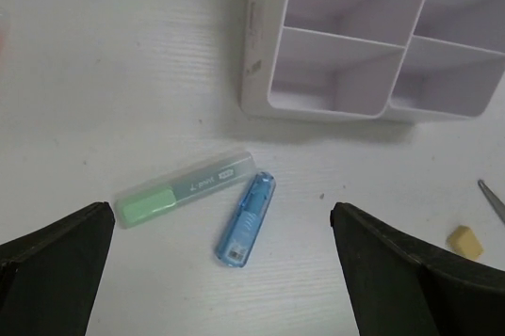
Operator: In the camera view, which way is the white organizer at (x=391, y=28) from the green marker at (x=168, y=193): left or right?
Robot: right
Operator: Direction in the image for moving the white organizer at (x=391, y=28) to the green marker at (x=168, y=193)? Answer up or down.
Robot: down
